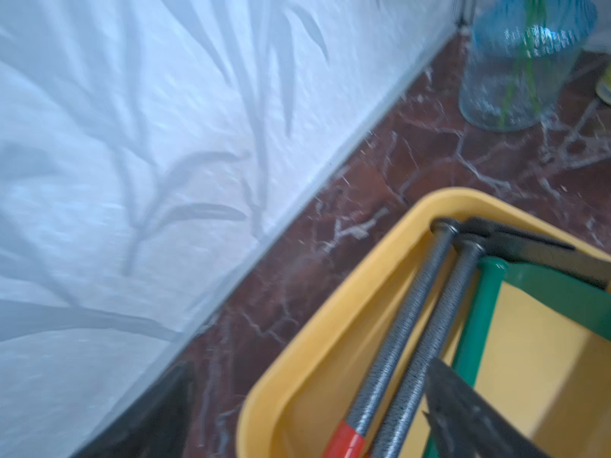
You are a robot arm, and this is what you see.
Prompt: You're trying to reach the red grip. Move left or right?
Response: Measured against the claw, the red grip lies right.

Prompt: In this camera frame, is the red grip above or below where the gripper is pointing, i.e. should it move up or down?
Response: In the wrist camera frame, the gripper points at the red grip by going down.

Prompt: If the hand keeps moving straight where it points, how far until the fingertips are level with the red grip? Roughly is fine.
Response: Looking down the gripper's axis, the fingertips are behind the red grip by 5 centimeters.

